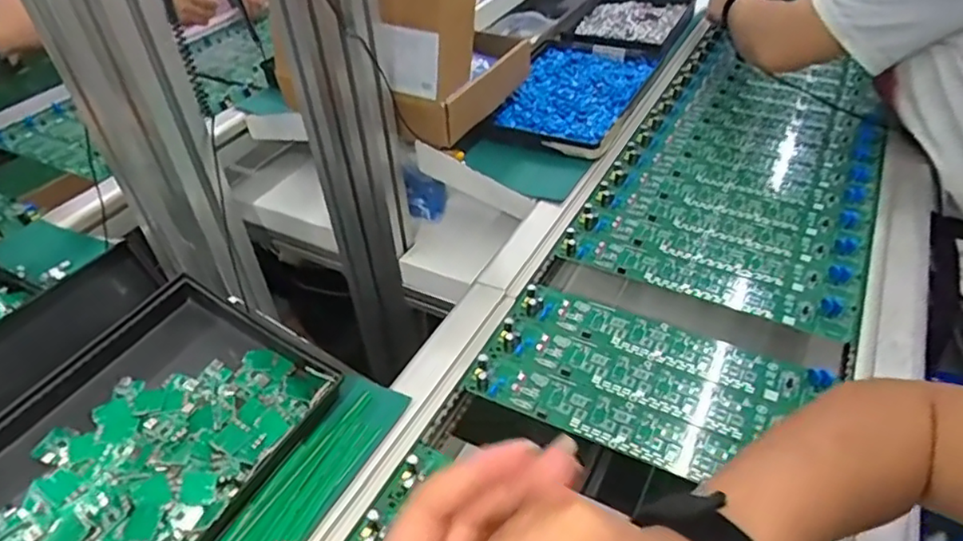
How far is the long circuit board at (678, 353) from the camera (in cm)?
54.4
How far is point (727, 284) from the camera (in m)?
0.60
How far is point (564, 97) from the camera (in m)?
0.86
